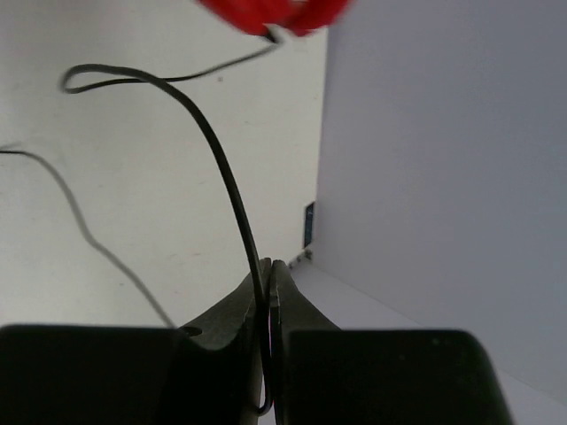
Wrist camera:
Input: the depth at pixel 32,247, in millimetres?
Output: It's 330 mm away.
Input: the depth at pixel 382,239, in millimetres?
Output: It's 639 mm away.
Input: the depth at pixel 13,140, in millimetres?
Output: It's 286 mm away.
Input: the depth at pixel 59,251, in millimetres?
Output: It's 354 mm away.
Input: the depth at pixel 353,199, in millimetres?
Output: It's 636 mm away.
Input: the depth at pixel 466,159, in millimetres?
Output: It's 481 mm away.
